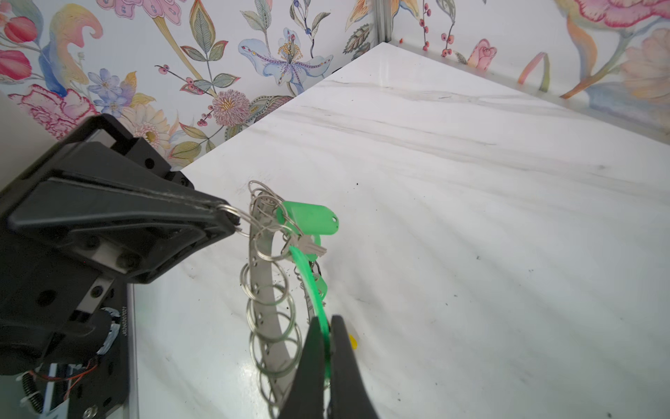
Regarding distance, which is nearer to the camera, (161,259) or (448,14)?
(161,259)

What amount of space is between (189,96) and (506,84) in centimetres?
64.4

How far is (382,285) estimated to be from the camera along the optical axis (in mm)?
286

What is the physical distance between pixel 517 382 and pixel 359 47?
706 mm

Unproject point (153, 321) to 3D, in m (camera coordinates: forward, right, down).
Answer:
(0.334, -0.247, 0.165)

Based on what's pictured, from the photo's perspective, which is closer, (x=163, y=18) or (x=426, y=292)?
(x=426, y=292)

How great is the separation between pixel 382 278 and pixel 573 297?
0.188 m

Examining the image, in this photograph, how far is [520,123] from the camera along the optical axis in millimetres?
368

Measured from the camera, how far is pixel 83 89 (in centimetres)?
41.8

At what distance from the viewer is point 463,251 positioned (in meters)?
0.284

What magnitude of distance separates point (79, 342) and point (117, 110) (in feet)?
1.269

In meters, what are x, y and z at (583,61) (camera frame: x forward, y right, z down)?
(0.353, 0.388, -0.192)

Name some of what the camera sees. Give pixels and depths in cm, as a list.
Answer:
- tiny printed code (124, 321): 33.0 cm

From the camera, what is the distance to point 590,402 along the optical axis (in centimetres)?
19.6

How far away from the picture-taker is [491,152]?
35.1cm

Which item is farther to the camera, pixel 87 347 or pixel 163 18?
pixel 163 18

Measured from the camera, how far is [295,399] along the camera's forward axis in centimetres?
5.9

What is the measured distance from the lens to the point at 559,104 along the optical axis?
1.275ft
